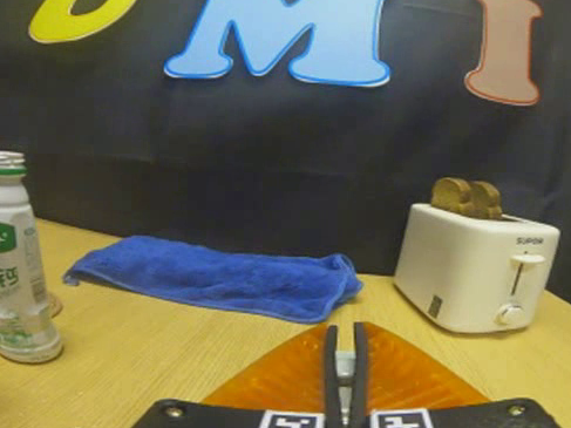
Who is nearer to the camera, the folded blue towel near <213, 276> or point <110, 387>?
point <110, 387>
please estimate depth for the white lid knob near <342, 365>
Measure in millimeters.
109
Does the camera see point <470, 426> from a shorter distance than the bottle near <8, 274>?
Yes
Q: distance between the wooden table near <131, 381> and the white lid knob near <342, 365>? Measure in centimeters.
19
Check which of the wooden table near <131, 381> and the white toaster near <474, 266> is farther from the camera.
white toaster
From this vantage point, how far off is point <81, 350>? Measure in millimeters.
248
